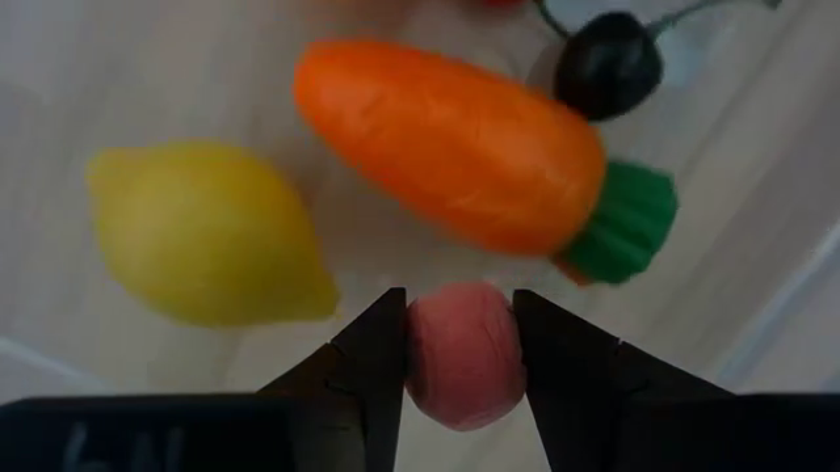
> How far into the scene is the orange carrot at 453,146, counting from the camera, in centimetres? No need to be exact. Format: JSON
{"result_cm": 8}
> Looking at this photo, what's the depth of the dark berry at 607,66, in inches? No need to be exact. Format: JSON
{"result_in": 4}
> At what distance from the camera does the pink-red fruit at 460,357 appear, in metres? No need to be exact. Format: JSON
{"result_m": 0.09}
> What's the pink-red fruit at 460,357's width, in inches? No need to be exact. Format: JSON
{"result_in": 1}
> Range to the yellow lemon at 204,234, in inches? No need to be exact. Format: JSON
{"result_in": 3}
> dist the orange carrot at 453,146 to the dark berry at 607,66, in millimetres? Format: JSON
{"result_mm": 42}
